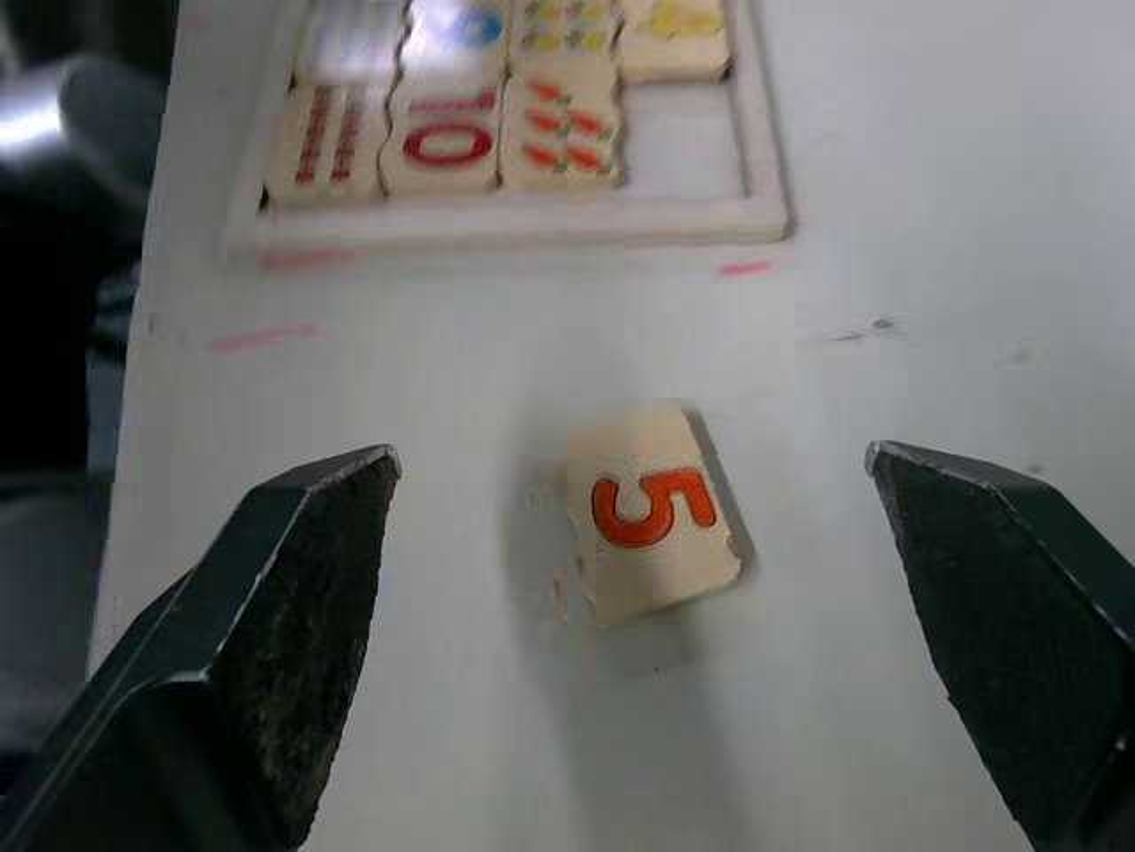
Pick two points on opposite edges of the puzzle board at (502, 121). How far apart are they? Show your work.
Actual size ≈ 12.9 cm
Opposite edges: (251, 128), (769, 115)
Apparent size = √((769 − 251)² + (128 − 115)²) = 518 px
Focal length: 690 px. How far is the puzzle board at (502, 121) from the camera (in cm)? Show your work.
Depth = focal length × actual size ÷ apparent size = 690 × 12.9 ÷ 518 = 17.2 cm
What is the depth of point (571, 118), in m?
0.17
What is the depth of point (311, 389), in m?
0.14
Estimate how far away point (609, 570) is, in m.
0.12
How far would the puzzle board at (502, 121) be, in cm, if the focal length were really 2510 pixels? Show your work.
Depth = focal length × actual size ÷ apparent size = 2510 × 12.9 ÷ 518 = 62.5 cm
